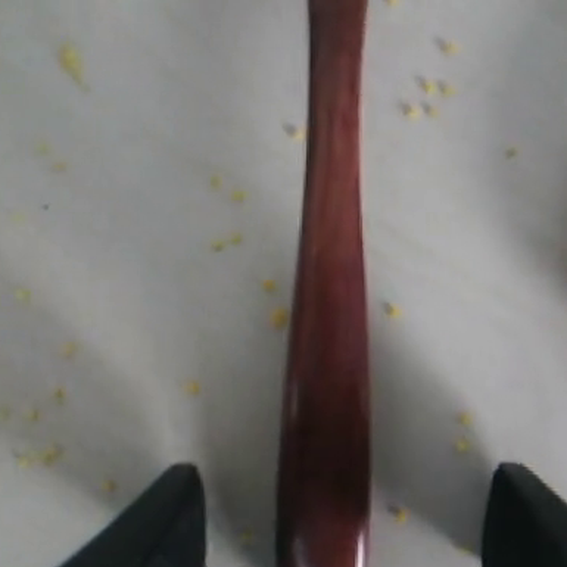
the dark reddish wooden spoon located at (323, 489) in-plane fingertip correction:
4 millimeters left / 2 millimeters up
